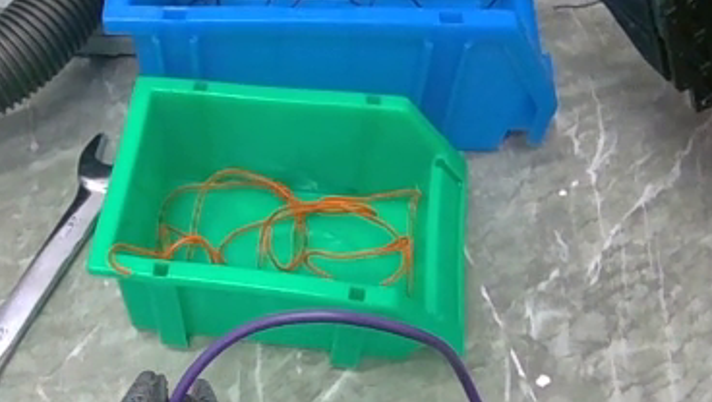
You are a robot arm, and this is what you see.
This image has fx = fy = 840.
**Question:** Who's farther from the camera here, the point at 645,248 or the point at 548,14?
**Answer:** Of the point at 645,248 and the point at 548,14, the one with the larger depth is the point at 548,14.

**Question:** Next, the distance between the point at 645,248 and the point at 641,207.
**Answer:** Between the point at 645,248 and the point at 641,207, the distance is 0.028 meters.

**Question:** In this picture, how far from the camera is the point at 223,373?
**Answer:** The picture puts the point at 223,373 at a depth of 0.427 meters.

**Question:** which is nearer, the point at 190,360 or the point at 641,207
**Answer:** From the camera's viewpoint, the closer of the point at 190,360 and the point at 641,207 is the point at 190,360.

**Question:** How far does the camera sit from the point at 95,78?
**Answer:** Relative to the camera, the point at 95,78 sits at a depth of 0.538 meters.

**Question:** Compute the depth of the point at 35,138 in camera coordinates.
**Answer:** The scene depth at the point at 35,138 is 0.505 meters.

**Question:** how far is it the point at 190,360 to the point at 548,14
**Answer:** The distance of the point at 190,360 from the point at 548,14 is about 0.340 meters.

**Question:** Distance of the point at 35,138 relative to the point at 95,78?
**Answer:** The Euclidean distance from the point at 95,78 to the point at 35,138 measures 0.060 meters.

